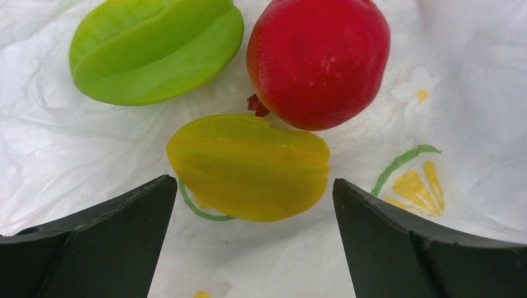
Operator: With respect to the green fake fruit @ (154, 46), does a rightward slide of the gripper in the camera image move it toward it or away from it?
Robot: Away from it
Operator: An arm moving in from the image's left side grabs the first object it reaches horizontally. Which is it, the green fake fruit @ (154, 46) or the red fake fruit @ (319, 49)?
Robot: The green fake fruit
